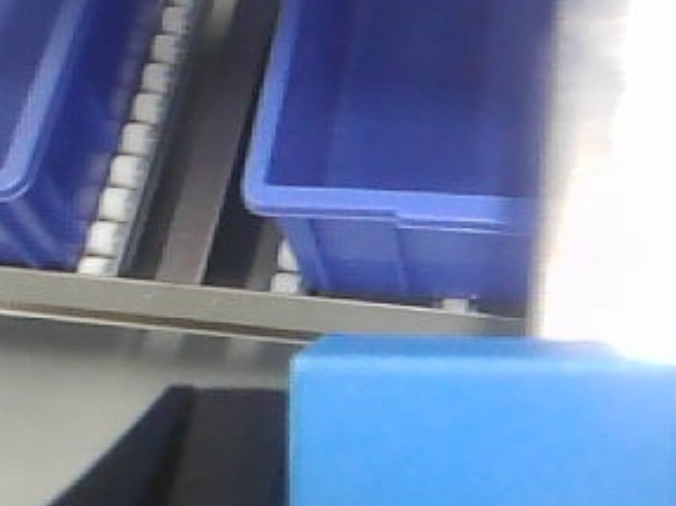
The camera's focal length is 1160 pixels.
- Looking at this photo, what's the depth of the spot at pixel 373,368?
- 0.096 meters.
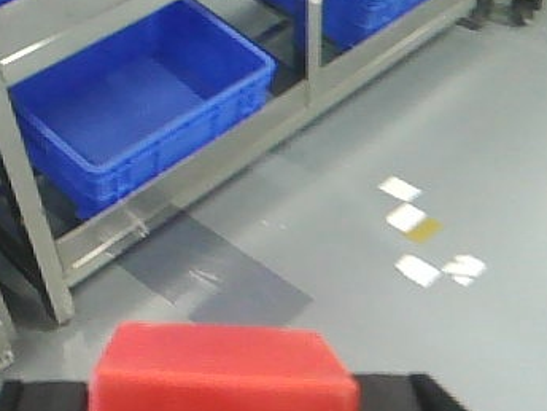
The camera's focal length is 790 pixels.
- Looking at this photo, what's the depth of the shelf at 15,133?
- 1.144 meters.
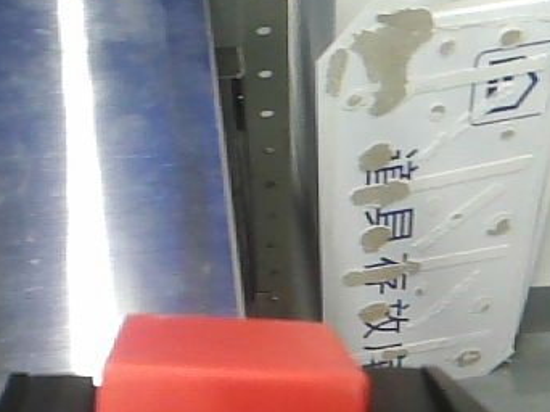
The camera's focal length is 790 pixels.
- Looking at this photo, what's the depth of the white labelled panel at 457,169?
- 0.938 meters.
